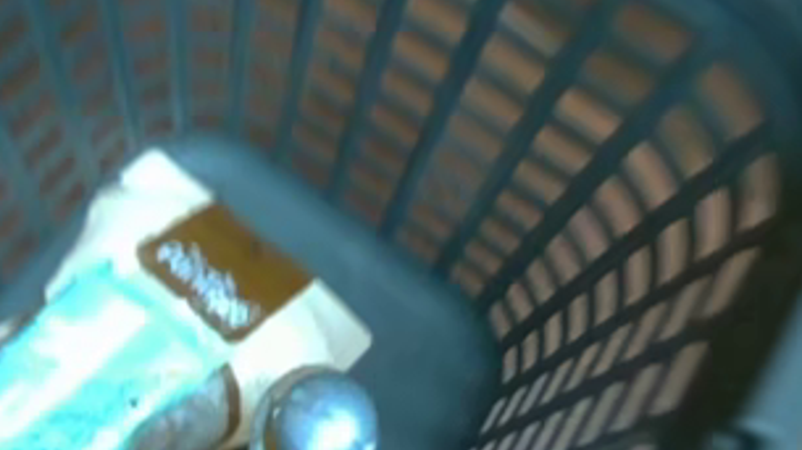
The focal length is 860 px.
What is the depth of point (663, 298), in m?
0.295
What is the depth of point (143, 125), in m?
0.431
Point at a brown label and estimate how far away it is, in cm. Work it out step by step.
Pixel: (209, 259)
Opposite edges: (173, 224), (271, 312)
Apparent size = √((271 - 173)² + (312 - 224)²) = 132 px
True size ≈ 6.6 cm
Distance = focal length · true size / apparent size = 860 · 6.6 / 132 = 43.0 cm
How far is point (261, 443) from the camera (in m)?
0.288
